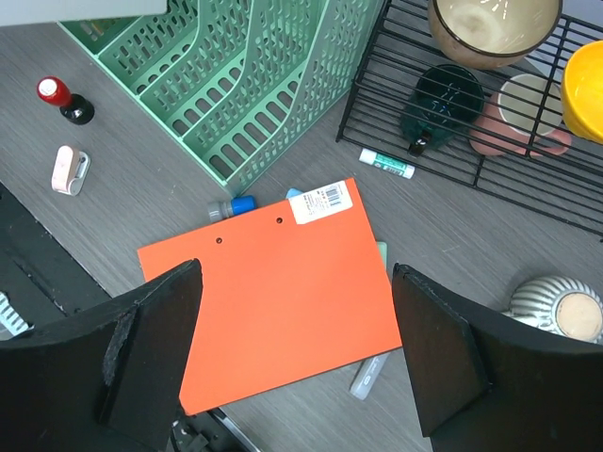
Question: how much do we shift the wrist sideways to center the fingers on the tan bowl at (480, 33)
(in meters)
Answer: right by 0.205 metres

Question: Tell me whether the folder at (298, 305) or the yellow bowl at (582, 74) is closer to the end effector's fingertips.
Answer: the folder

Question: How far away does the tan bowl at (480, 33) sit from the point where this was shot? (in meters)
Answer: 0.419 metres

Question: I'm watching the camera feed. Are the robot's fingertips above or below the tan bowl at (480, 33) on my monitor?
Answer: below

